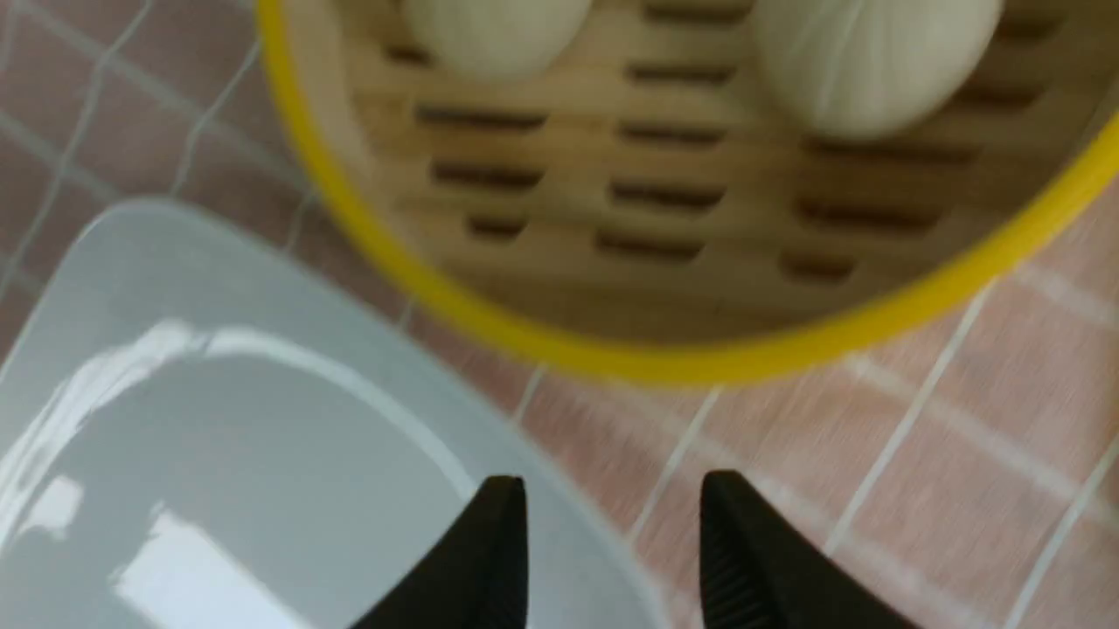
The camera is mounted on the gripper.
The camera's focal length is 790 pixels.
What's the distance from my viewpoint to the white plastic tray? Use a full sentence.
The picture puts the white plastic tray at a depth of 28.0 centimetres.
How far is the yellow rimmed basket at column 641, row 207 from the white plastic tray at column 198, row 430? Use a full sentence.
The distance of the yellow rimmed basket at column 641, row 207 from the white plastic tray at column 198, row 430 is about 17.6 centimetres.
